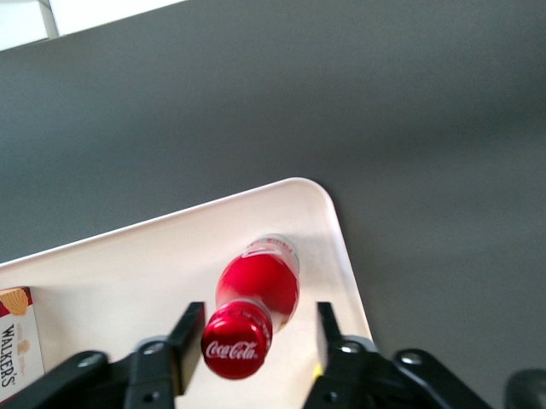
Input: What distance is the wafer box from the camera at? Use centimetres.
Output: 28.9 cm
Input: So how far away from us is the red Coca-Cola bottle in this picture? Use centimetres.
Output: 16.9 cm
